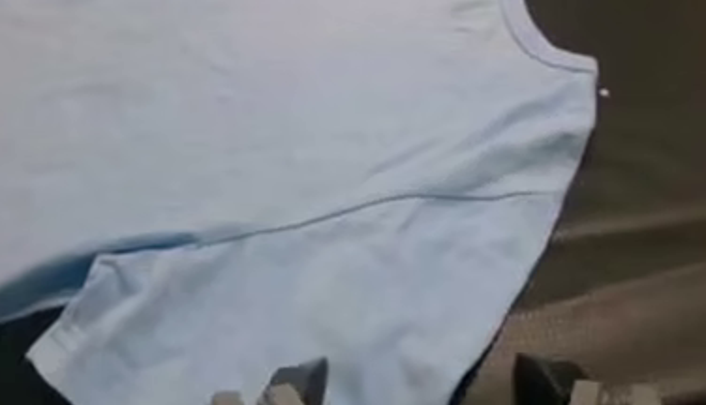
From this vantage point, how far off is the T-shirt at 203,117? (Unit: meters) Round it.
approximately 0.37 m
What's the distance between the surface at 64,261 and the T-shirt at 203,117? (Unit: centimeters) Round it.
approximately 12 cm
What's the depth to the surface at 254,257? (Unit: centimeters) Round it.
approximately 28 cm
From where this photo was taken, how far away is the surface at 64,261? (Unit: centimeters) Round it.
approximately 29 cm
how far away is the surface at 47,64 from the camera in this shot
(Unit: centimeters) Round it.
approximately 44 cm
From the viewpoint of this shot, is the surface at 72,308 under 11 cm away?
no
